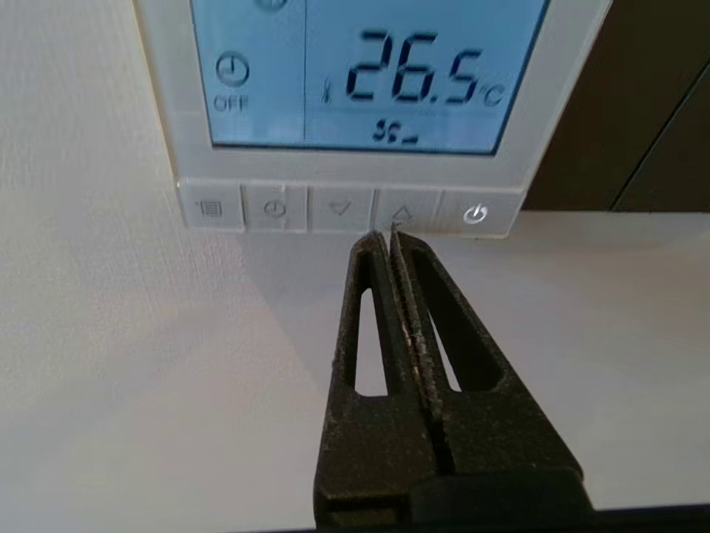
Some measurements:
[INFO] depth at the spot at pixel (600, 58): 10.2 centimetres
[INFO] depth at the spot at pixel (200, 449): 24.4 centimetres
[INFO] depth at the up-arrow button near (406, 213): 11.7 centimetres
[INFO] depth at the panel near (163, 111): 9.6 centimetres
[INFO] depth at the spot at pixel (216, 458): 25.0 centimetres
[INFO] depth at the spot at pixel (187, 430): 23.0 centimetres
